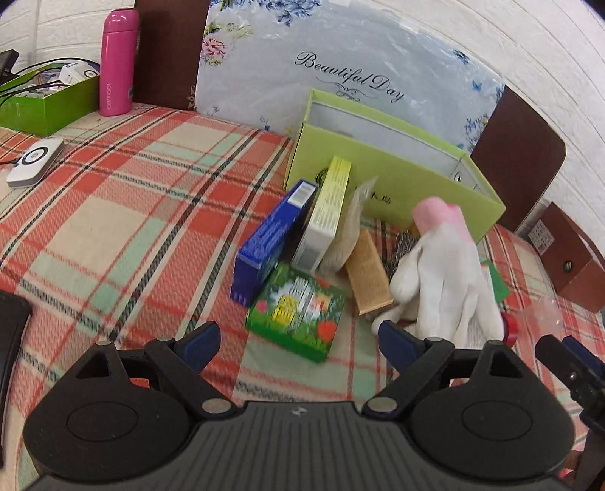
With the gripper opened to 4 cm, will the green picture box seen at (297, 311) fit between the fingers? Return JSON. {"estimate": false}
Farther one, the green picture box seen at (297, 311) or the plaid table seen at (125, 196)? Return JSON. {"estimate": "plaid table"}
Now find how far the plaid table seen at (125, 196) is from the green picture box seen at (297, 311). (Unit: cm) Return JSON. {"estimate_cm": 21.0}
